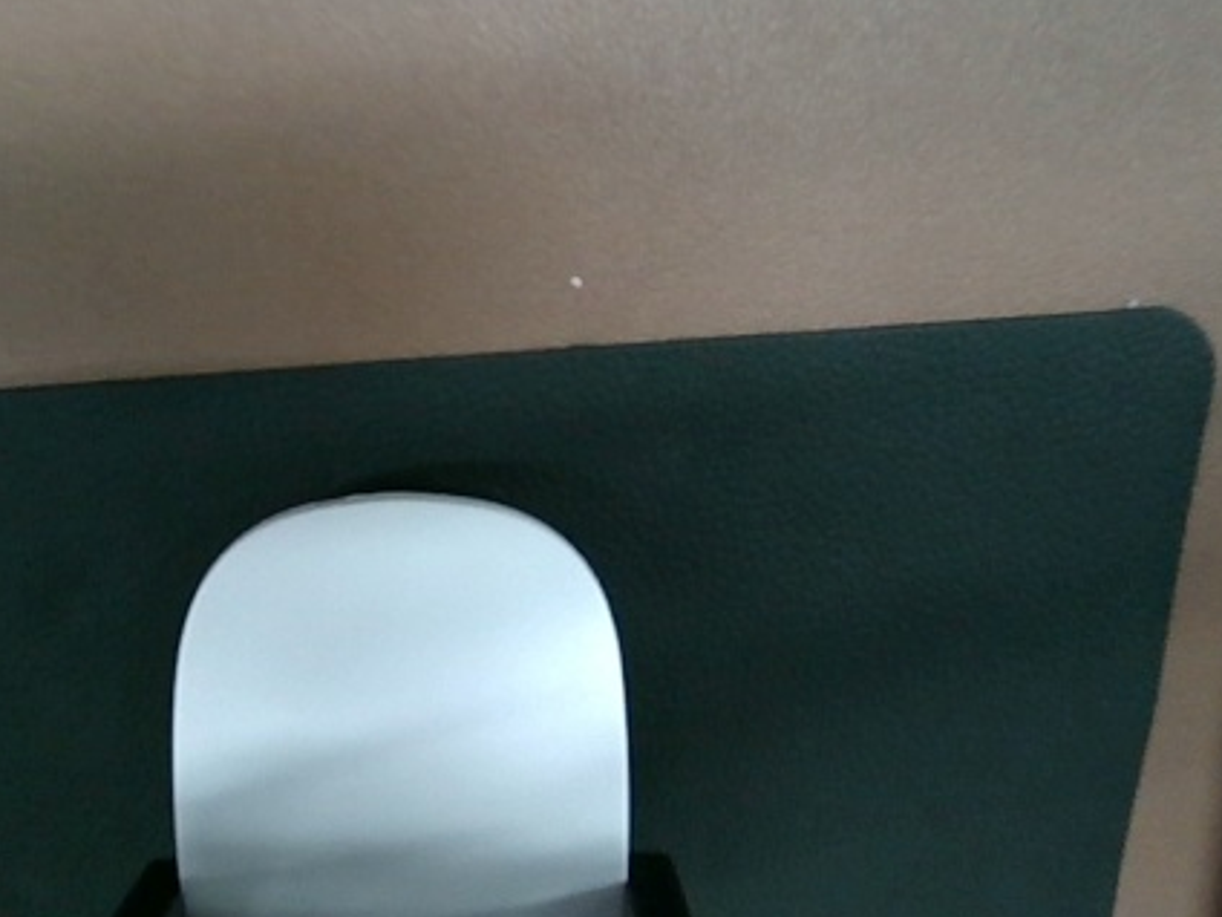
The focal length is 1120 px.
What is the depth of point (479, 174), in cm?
14.1
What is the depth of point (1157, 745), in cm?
17.7
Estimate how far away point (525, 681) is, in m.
0.138
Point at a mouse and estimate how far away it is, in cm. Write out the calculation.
Pixel: (399, 690)
Endpoints: (177, 829), (626, 829)
Span in pixels = 626 - 177 = 449 px
Physical span ≈ 5.7 cm
Depth = focal length × physical span / span in pixels = 1120 × 5.7 / 449 = 14.2 cm
